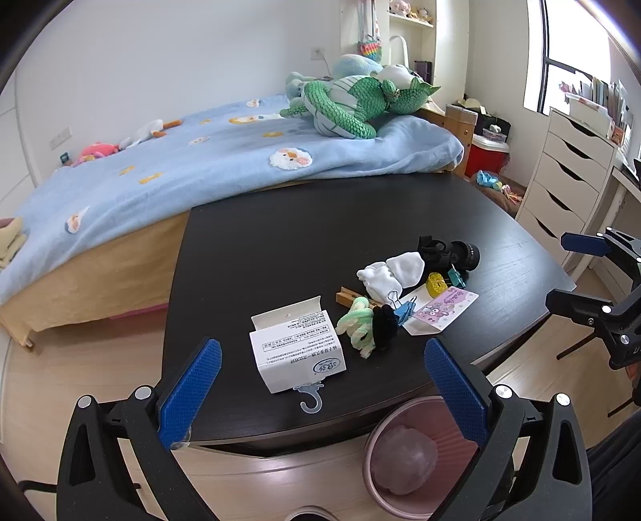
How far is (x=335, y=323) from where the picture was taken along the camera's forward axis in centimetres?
23.5

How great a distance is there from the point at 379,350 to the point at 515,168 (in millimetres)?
1840

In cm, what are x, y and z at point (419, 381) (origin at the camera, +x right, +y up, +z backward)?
(8.3, -9.5, -18.8)

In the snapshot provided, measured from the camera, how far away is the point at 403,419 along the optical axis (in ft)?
1.31

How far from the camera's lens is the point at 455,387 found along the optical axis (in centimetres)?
7.8

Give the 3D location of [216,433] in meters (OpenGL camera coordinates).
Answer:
(-0.088, -0.133, -0.157)

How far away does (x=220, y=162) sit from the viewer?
442 mm

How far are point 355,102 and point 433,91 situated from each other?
0.791ft

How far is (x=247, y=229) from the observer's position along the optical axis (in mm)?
349

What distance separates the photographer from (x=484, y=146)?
117.0 cm

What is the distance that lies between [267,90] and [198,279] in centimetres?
140.8

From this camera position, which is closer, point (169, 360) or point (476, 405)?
point (476, 405)

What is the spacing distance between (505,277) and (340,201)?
0.28m

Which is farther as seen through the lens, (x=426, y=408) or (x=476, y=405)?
(x=426, y=408)

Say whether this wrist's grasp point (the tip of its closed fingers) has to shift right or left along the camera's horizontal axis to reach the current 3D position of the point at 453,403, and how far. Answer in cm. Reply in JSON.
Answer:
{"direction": "right", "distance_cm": 5.1}

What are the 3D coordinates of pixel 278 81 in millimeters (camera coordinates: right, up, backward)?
(-271, 1136, -1133)

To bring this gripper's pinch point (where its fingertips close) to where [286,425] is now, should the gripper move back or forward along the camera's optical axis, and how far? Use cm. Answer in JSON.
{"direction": "forward", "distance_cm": 3.6}

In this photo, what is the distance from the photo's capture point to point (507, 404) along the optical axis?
0.06 meters

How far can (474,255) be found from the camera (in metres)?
0.26

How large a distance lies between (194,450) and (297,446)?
0.27 metres

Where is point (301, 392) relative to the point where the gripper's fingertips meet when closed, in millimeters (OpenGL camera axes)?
(-18, -65, -56)

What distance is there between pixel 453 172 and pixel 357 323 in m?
0.53

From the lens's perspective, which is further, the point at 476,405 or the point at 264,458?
the point at 264,458

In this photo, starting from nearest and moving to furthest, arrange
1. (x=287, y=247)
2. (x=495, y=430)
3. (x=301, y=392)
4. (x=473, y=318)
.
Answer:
(x=495, y=430) → (x=301, y=392) → (x=473, y=318) → (x=287, y=247)

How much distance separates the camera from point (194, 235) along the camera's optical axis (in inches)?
13.53

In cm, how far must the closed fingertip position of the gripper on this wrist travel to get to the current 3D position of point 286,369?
6.3

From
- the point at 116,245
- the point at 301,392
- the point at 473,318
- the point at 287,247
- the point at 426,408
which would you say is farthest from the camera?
the point at 116,245
